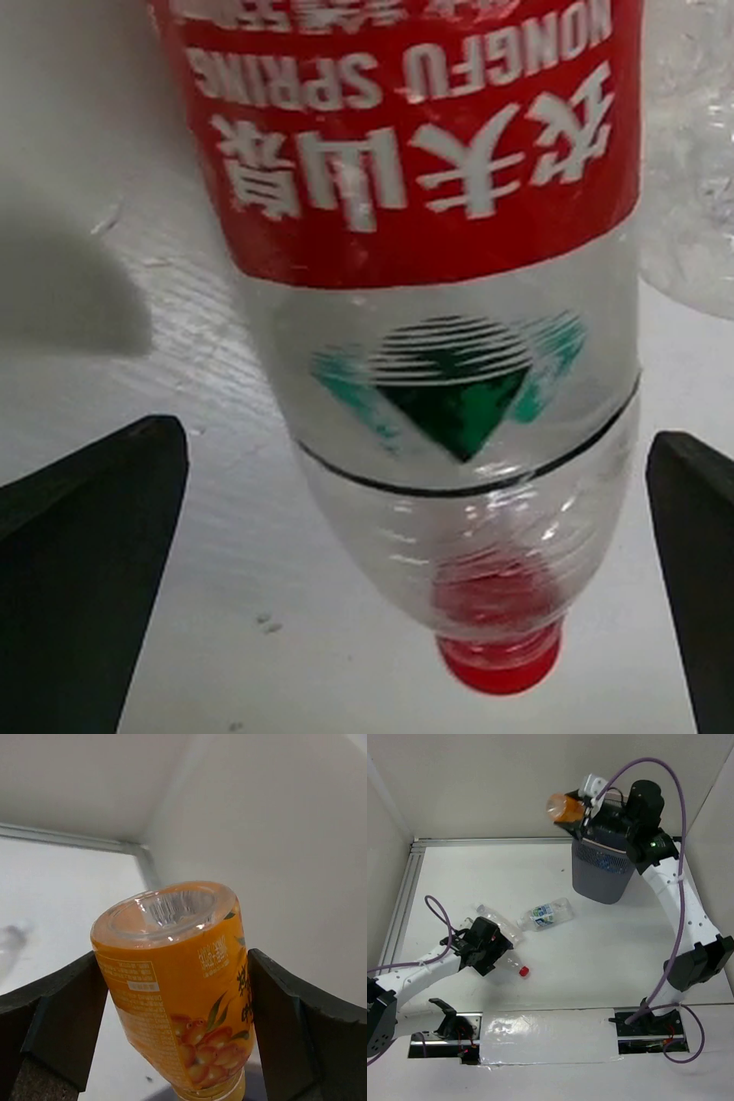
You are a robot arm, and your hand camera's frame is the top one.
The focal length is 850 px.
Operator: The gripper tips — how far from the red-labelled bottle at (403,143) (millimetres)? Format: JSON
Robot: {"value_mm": 72}
